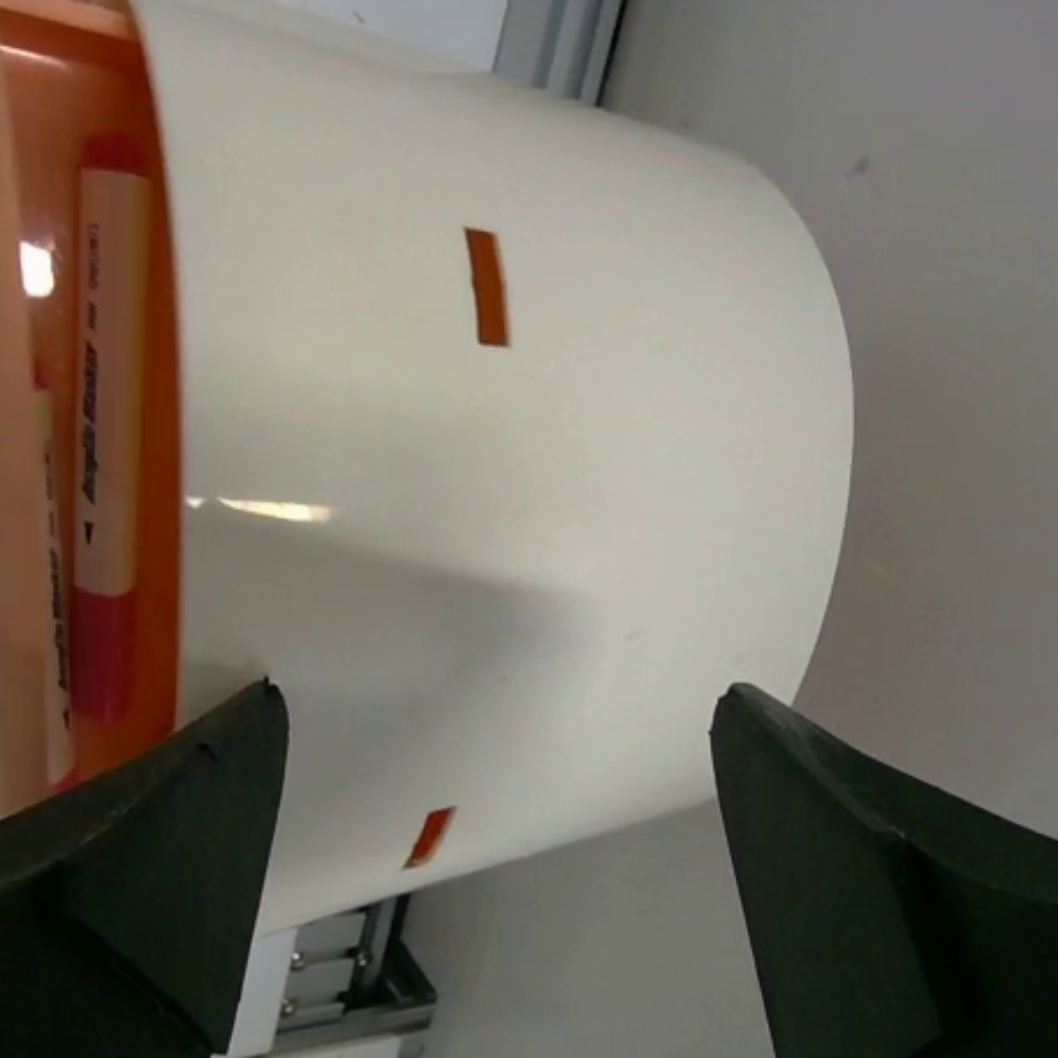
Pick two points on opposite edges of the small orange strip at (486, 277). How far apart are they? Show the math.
Physical span ~ 2.1 cm
Edges: (481, 231), (495, 346)
Span in the image = sqrt((495 - 481)**2 + (346 - 231)**2) = 116 px
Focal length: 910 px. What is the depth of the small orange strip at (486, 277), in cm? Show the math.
Distance = focal length * physical span / span in the image = 910 * 2.1 / 116 = 16.5 cm
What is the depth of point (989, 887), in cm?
6.7
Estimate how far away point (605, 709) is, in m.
0.198
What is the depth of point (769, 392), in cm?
20.2
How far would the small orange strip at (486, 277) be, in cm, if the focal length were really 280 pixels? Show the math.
Distance = focal length * physical span / span in the image = 280 * 2.1 / 116 = 5.1 cm
